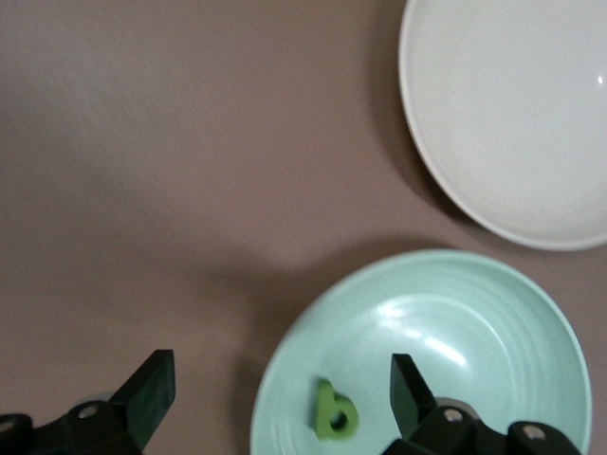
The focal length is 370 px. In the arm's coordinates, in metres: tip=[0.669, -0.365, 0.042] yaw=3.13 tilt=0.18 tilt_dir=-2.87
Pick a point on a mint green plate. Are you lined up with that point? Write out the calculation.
Mint green plate: at (491, 345)
Where the gripper would land: (278, 353)
Error right in the image ≈ 0.134 m
Error up in the image ≈ -0.013 m, ignoring height (the point only appears above the landing spot because of the viewpoint)
Image right, in the arm's axes = (cos(yaw), sin(yaw)) = (cos(3.13), sin(3.13)) = (-1.000, 0.012)
Image up, in the arm's axes = (-sin(yaw), cos(yaw)) = (-0.012, -1.000)
Move = error right * image right + error up * image up = 0.134 * (-1.000, 0.012) + (-0.013) * (-0.012, -1.000) = (-0.134, 0.015) m
Goal = tip + move = (0.669, -0.365) + (-0.134, 0.015) = (0.535, -0.350) m
Length of the move = sqrt((-0.134)^2 + 0.015^2) = 0.135 m
Lined up (within 0.02 m)? 0.135 >= 0.02, so no
